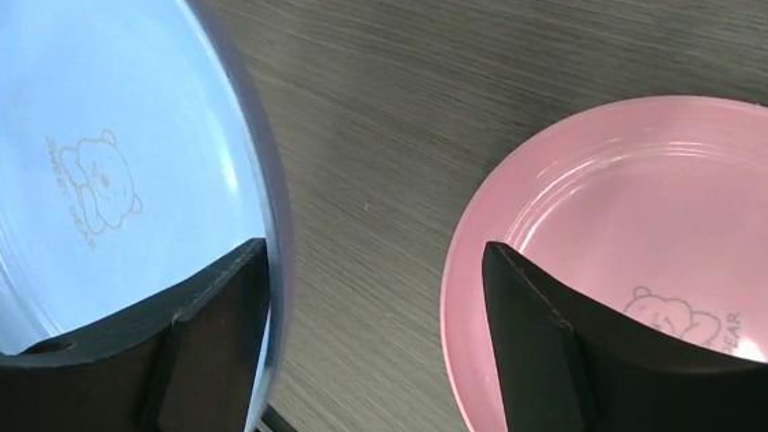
**If this photo were placed immediately to the left of another photo, would the light blue plate at (112, 154) be closer to the join than to this photo's outer edge?
A: yes B: no**
B

**Scanning the photo from its right edge to its left, does the centre come after or before the pink plate at (675, 208)?
A: after B: before**
A

